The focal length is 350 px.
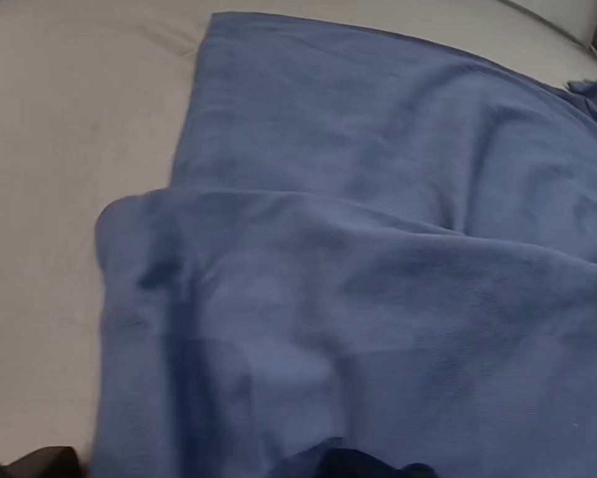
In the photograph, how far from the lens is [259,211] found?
0.14 metres

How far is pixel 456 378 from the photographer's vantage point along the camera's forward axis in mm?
111

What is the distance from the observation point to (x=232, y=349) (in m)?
0.11

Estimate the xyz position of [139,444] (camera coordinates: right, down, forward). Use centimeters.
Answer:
(-4.4, 5.9, 8.2)

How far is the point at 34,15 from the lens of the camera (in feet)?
1.18

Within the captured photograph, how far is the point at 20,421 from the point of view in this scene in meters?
0.08

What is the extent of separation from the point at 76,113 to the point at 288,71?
0.476 ft

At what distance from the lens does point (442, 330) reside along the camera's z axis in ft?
0.39

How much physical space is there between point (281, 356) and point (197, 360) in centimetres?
2.8

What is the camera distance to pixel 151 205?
129 millimetres

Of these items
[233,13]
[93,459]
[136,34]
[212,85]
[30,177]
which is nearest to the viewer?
[93,459]

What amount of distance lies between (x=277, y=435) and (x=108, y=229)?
0.324ft

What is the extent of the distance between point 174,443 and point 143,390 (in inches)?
0.75

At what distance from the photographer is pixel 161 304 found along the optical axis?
0.11 metres

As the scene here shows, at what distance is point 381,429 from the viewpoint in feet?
0.32

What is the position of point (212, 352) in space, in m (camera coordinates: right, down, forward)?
(-0.028, 0.037, 0.109)

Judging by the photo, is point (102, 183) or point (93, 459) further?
point (102, 183)

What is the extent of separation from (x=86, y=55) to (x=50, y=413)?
0.29 meters

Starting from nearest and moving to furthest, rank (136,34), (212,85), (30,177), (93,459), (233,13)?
1. (93,459)
2. (30,177)
3. (212,85)
4. (136,34)
5. (233,13)

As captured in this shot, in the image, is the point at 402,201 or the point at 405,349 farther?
the point at 402,201

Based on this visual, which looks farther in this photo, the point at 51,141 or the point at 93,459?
the point at 51,141

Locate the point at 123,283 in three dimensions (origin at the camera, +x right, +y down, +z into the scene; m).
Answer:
(-0.058, 0.014, 0.107)

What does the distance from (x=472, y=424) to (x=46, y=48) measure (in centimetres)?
42.9
